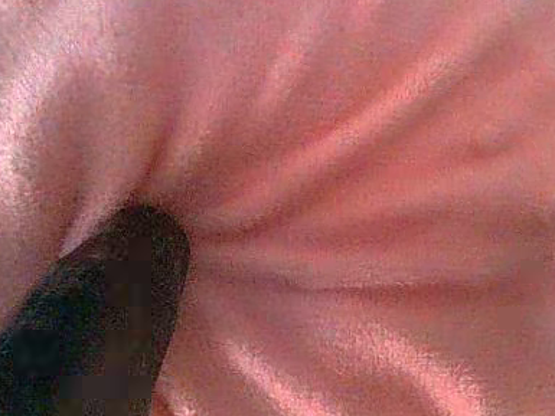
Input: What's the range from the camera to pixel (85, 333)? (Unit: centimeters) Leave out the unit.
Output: 6.9
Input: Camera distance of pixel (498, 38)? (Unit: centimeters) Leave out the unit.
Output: 10.8
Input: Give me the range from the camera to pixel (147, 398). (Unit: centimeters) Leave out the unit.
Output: 8.9
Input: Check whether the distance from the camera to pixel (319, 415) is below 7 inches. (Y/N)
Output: Y
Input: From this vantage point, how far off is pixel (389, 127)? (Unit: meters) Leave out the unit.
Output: 0.104
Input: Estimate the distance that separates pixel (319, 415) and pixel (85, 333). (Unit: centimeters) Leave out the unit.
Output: 5.3
